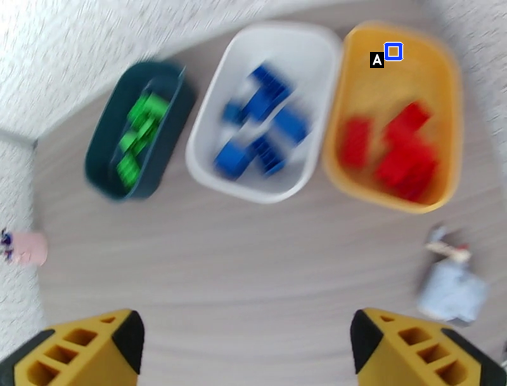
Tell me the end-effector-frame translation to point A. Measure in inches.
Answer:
8.3 right, 5.4 up, 12.4 forward
